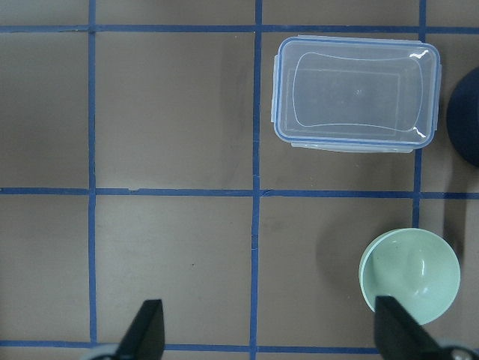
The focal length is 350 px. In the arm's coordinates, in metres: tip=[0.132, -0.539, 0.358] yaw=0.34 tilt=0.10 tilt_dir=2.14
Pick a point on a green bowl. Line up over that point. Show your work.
Green bowl: at (409, 265)
Spot straight below the gripper: (255, 218)
Error right in the image ≈ 0.228 m
Error up in the image ≈ -0.073 m
Image right, in the arm's axes = (cos(yaw), sin(yaw)) = (cos(0.34), sin(0.34)) = (0.943, 0.333)
Image up, in the arm's axes = (-sin(yaw), cos(yaw)) = (-0.333, 0.943)
Move = error right × image right + error up × image up = 0.228 × (0.943, 0.333) + (-0.073) × (-0.333, 0.943) = (0.239, 0.007) m
Goal = tip + move = (0.132, -0.539) + (0.239, 0.007) = (0.371, -0.532) m
Distance to move = √(0.239² + 0.007²) = 0.239 m
Already lined up (within 0.02 m)? 0.239 ≥ 0.02, so no
